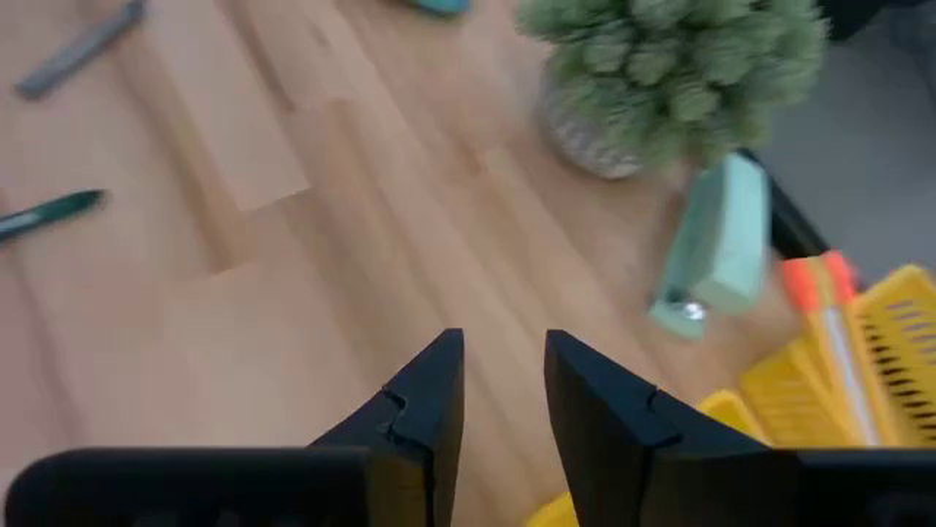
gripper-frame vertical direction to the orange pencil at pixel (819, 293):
down
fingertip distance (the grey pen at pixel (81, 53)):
30 cm
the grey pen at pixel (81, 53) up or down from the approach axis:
up
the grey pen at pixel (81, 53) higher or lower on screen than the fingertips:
higher
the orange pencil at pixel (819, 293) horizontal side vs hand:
right
